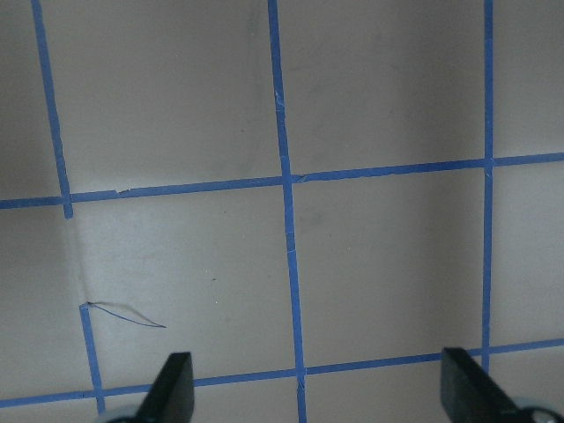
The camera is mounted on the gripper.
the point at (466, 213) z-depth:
488mm
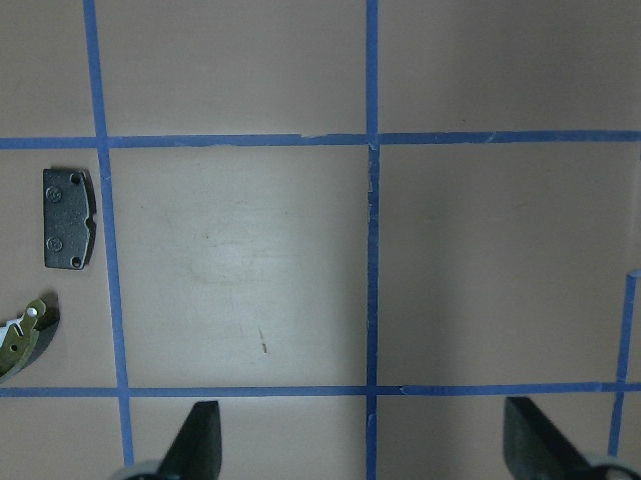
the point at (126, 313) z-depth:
440mm
